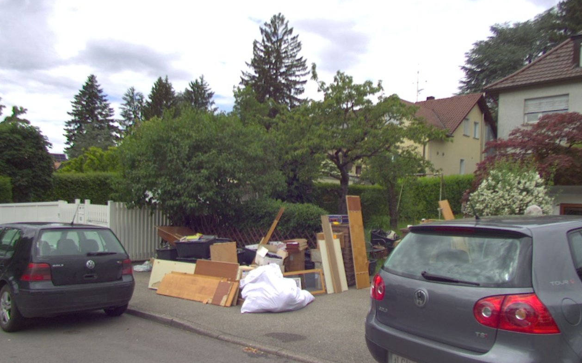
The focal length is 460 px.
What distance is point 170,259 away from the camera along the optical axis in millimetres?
10194

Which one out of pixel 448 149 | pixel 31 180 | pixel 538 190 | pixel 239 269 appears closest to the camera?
pixel 239 269

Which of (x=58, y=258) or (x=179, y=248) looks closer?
(x=58, y=258)

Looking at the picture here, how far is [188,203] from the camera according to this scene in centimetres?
980

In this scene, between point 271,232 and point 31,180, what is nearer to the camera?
point 271,232

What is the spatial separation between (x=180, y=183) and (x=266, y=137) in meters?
2.67

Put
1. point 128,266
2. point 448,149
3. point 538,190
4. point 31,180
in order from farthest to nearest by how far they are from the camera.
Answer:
point 448,149 > point 31,180 > point 538,190 > point 128,266

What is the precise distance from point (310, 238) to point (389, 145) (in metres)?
4.88

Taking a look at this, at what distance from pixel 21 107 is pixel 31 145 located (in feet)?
45.1

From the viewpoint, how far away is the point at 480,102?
40249 millimetres

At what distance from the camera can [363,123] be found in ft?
41.9

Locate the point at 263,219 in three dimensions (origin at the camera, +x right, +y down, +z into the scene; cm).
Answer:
(-64, 83, 1032)

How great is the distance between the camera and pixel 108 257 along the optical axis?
6.21 meters

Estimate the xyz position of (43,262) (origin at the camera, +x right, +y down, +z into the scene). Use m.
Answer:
(-3.15, 1.00, 5.66)

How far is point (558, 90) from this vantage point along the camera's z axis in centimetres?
2407

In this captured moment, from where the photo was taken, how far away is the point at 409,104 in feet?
47.2

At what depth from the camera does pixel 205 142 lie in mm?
9975

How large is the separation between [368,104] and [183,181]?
7.29m

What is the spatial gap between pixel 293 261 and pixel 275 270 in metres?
0.76

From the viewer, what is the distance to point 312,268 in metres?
8.09

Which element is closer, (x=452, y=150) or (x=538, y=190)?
(x=538, y=190)

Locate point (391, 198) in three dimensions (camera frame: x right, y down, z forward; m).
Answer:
(3.94, 0.66, 18.43)

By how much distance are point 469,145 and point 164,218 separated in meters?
32.7
